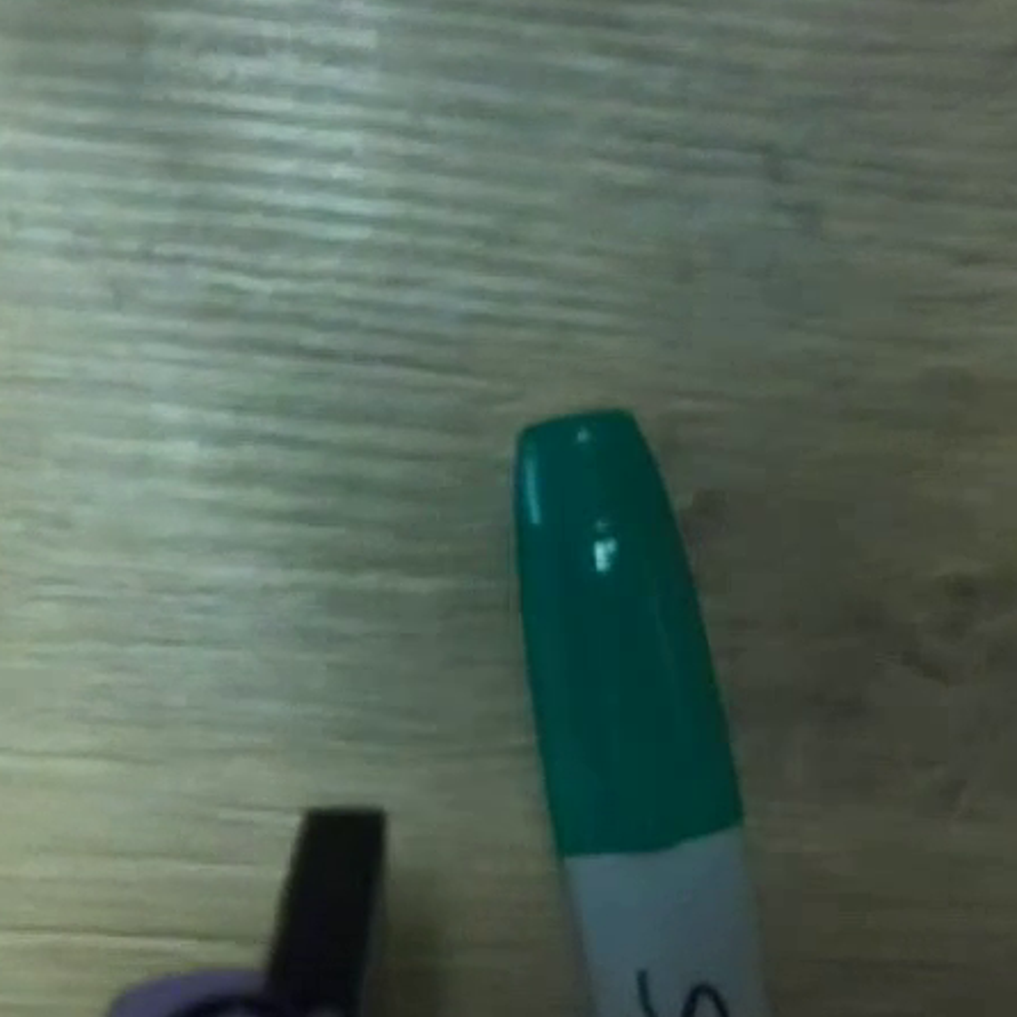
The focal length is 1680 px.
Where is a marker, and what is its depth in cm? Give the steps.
Pixel: (629, 716)
Edge pixels: (561, 854), (741, 818)
Size in the image = √((741 - 561)² + (854 - 818)²) = 184 px
True size ≈ 2.2 cm
Distance from the camera = focal length × true size / size in the image = 1680 × 2.2 / 184 = 20.1 cm
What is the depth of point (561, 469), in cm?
19.5
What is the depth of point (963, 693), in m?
0.211
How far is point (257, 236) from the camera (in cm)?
20.7
